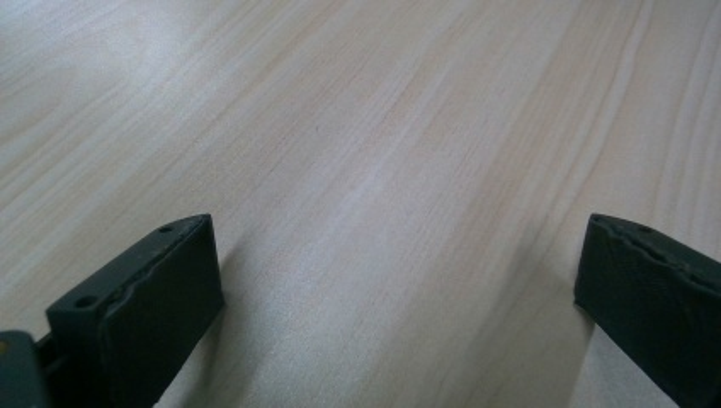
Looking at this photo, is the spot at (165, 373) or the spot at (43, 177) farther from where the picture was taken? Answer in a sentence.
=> The spot at (43, 177) is farther.
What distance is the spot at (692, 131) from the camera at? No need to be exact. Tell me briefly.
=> 12 cm, roughly.
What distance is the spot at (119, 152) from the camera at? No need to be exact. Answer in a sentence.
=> It's about 12 cm away.
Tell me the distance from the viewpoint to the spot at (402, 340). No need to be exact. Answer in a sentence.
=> The camera is 9 cm from the spot at (402, 340).
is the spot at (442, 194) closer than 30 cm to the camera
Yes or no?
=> yes
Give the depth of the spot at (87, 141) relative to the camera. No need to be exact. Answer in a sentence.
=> The camera is 12 cm from the spot at (87, 141).
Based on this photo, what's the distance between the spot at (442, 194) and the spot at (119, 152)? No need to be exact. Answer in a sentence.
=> It comes to 10 cm.
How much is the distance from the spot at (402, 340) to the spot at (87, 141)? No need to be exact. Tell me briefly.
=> Looks like 12 cm.
